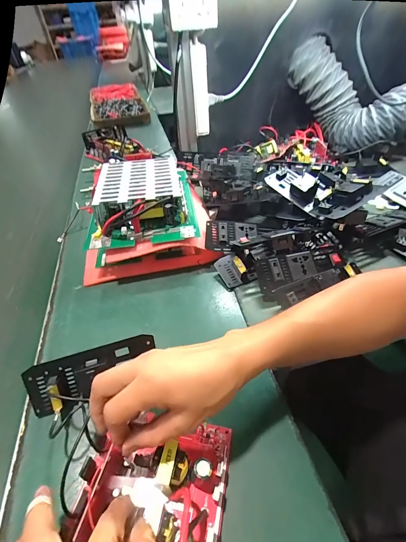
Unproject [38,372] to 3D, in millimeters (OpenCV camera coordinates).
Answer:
(-182, 111, 311)

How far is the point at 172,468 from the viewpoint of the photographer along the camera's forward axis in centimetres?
24.6

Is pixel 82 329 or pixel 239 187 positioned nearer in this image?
pixel 82 329

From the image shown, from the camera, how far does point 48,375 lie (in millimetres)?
312

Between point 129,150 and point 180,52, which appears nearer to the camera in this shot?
point 180,52

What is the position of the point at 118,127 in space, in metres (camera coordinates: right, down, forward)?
(-0.275, -0.467, 0.919)

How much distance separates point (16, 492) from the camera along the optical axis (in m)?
0.263

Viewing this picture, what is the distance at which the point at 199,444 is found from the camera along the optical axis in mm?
283

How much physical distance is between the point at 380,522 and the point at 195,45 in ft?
2.739

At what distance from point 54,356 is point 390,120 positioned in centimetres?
82.0

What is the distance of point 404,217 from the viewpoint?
48.9 cm

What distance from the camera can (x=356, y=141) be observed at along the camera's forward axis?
692 mm

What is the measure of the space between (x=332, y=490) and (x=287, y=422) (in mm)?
191

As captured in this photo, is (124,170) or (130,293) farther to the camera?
(124,170)

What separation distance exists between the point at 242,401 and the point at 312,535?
0.119 metres

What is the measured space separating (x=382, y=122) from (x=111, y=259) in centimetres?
67.1

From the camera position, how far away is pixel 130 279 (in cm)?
46.7

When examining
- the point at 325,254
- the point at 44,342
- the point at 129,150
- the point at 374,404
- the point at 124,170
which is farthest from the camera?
the point at 374,404

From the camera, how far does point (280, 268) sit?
415mm

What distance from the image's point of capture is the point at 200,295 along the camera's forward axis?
0.439 metres

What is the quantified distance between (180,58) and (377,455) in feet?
2.493

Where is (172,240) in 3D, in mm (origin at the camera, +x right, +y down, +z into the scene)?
(-48, -48, 446)

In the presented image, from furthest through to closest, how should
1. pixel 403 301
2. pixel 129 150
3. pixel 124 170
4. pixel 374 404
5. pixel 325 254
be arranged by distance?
pixel 374 404, pixel 129 150, pixel 124 170, pixel 325 254, pixel 403 301
